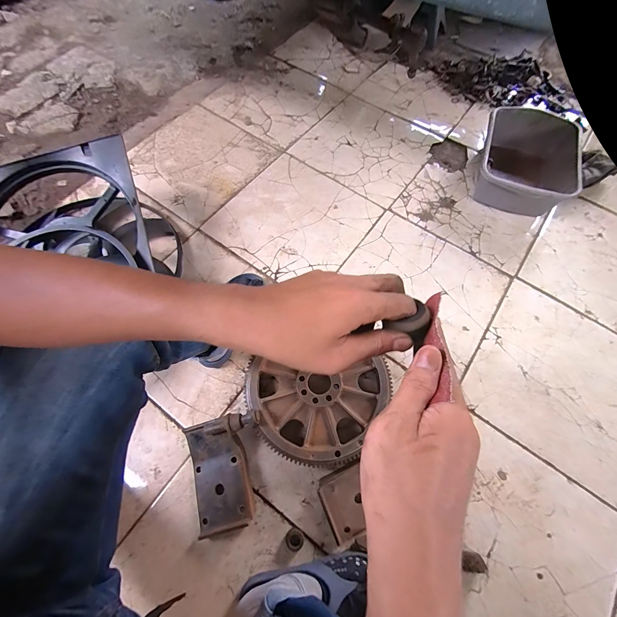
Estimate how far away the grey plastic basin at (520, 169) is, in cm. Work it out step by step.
Edges: (474, 184), (582, 184)
Actual size ~ 33.2 cm
Apparent size = 582 - 474 = 108 px
Focal length ~ 290 px
Depth = focal length * actual size / apparent size = 290 * 33.2 / 108 = 89.1 cm
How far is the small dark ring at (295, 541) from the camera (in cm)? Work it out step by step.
Edges: (294, 528), (294, 552)
Actual size ~ 4.7 cm
Apparent size = 552 - 528 = 24 px
Depth = focal length * actual size / apparent size = 290 * 4.7 / 24 = 56.8 cm
